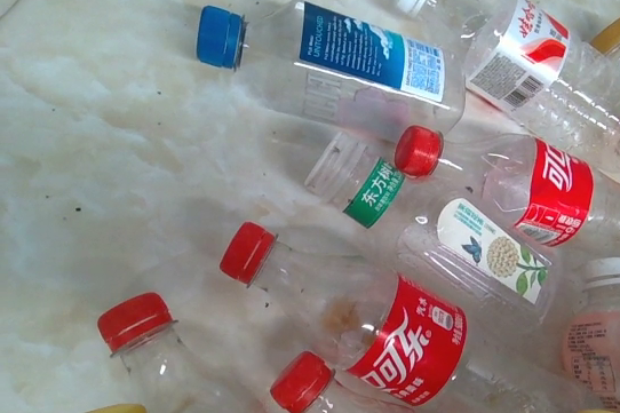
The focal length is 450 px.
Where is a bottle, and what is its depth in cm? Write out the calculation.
Pixel: (312, 62)
Endpoints: (198, 31), (463, 102)
Size in pixels = sqrt((463 - 198)^2 + (102 - 31)^2) = 274 px
Physical size ≈ 16.1 cm
Distance from the camera = focal length * physical size / size in pixels = 450 * 16.1 / 274 = 26.4 cm
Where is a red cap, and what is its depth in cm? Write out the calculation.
Pixel: (142, 314)
Endpoints: (102, 336), (163, 303)
Size in pixels = sqrt((163 - 102)^2 + (336 - 303)^2) = 69 px
Physical size ≈ 3.0 cm
Distance from the camera = focal length * physical size / size in pixels = 450 * 3.0 / 69 = 19.6 cm
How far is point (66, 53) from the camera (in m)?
0.252
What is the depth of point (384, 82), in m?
0.262
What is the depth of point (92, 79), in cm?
25.4
